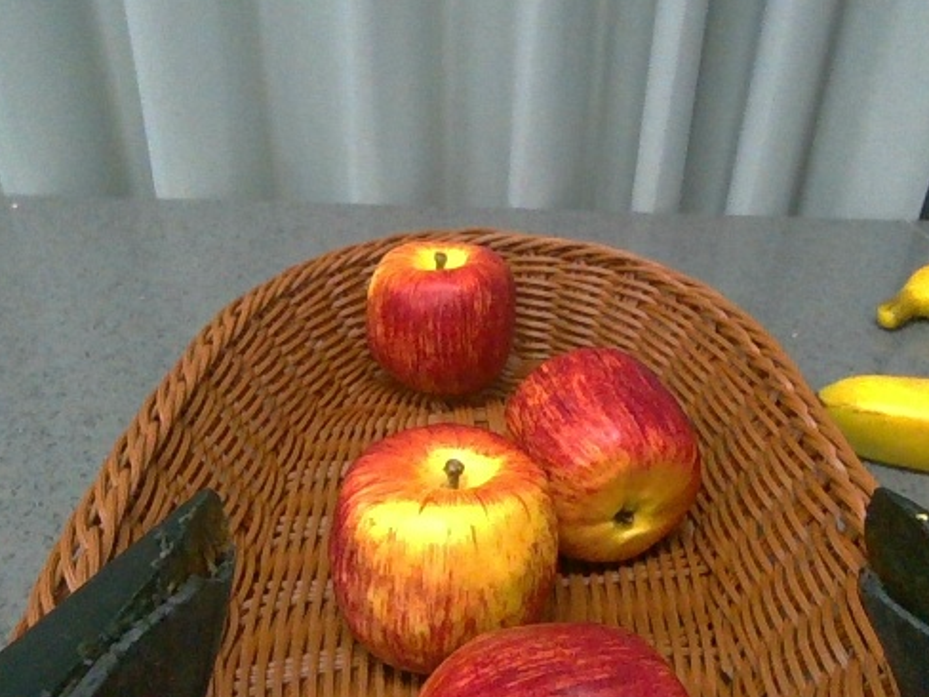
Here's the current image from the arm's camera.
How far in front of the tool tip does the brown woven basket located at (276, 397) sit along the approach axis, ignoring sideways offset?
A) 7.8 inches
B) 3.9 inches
A)
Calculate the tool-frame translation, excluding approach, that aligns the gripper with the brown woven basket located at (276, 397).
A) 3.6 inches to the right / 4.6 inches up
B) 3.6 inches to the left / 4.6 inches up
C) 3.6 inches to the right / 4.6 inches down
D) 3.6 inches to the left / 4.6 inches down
D)
